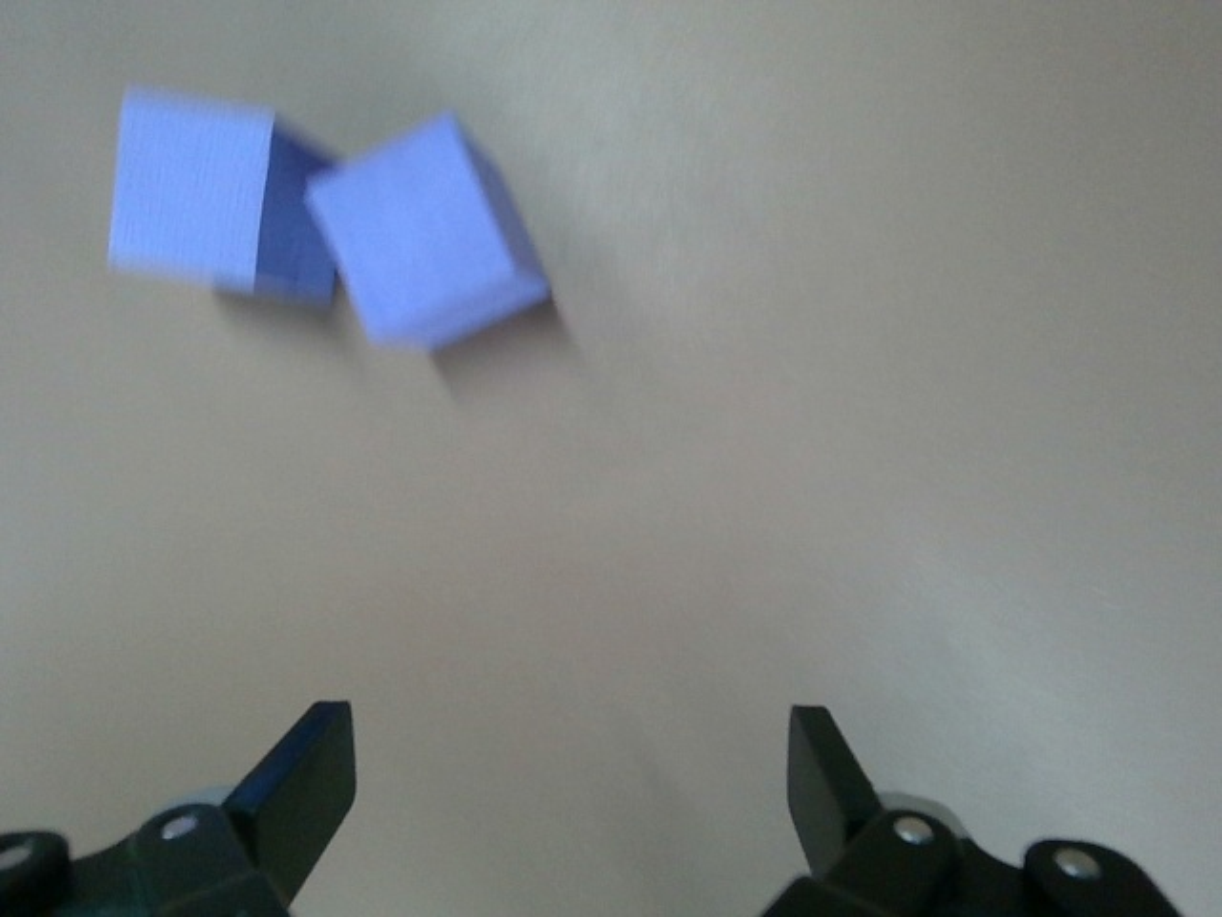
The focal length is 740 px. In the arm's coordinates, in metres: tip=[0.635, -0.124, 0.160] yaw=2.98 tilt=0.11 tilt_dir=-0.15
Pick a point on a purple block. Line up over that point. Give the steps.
Purple block: pixel (422, 228)
Where the gripper would land: (633, 574)
Error right in the picture ≈ -0.066 m
Error up in the picture ≈ 0.137 m
Picture right, in the arm's axes = (cos(yaw), sin(yaw)) = (cos(2.98), sin(2.98)) = (-0.987, 0.161)
Picture up, in the arm's axes = (-sin(yaw), cos(yaw)) = (-0.161, -0.987)
Move = error right · picture right + error up · picture up = -0.066 · (-0.987, 0.161) + 0.137 · (-0.161, -0.987) = (0.043, -0.146) m
Goal = tip + move = (0.635, -0.124) + (0.043, -0.146) = (0.678, -0.270) m
Length of the move = √(0.043² + (-0.146)²) = 0.152 m
Already lined up (within 0.02 m)? 0.152 ≥ 0.02, so no
